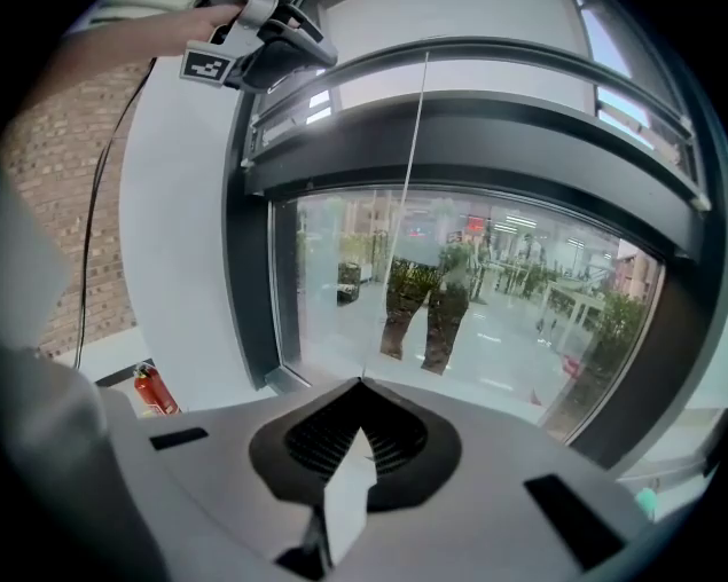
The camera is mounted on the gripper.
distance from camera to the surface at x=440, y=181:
19.7 centimetres
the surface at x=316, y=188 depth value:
30.0 centimetres
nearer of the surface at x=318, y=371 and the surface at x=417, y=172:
the surface at x=417, y=172
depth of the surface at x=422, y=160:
16.7 centimetres
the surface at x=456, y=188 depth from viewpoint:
20.3 centimetres
